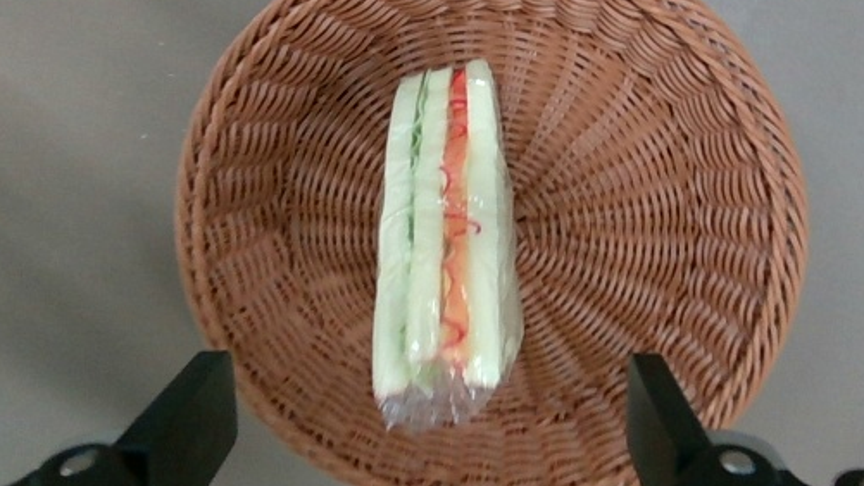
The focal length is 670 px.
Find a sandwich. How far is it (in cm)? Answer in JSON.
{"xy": [444, 252], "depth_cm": 26.4}
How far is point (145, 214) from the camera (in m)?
0.377
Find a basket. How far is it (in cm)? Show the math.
Location: (654, 245)
Edge pixels: (247, 401), (735, 38)
Apparent span = sqrt((735 - 247)**2 + (401 - 38)**2) = 608 px
Real span ~ 28.8 cm
Distance from the camera = focal length * real span / apparent span = 670 * 28.8 / 608 = 31.7 cm
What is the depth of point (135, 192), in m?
0.374
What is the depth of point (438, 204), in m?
0.276
